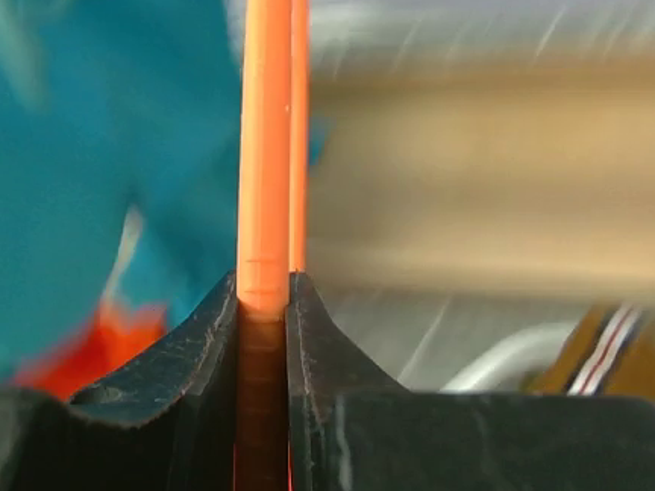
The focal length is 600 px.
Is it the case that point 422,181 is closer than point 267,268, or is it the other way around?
point 267,268

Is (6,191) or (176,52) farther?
(176,52)

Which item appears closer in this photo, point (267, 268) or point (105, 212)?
point (267, 268)

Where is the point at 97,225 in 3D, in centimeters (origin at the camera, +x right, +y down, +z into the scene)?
(-12.7, -1.1, 32.1)

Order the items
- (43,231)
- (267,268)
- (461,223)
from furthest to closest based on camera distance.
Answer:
(461,223) > (43,231) > (267,268)

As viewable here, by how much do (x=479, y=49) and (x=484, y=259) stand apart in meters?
0.281

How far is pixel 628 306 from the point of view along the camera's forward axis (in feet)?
1.544

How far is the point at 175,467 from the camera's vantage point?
61 millimetres

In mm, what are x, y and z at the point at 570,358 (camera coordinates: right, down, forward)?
(142, 66, 363)

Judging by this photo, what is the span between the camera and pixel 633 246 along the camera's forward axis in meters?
0.498

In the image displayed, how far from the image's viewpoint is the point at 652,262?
0.486m

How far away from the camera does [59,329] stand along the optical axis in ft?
1.056

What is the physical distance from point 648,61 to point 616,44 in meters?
0.068

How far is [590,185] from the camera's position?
53.2 centimetres

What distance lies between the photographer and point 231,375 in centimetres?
10.7

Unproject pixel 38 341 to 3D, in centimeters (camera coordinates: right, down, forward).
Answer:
(-15.6, 5.2, 31.4)

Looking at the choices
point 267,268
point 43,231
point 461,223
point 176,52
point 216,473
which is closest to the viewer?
point 216,473

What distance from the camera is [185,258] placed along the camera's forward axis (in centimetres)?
50.2

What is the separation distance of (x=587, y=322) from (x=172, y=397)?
340 millimetres

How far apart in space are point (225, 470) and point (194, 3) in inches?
16.24

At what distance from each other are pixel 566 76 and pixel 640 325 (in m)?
0.300

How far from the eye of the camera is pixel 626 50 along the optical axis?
54.5 cm

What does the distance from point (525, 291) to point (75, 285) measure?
33.9cm
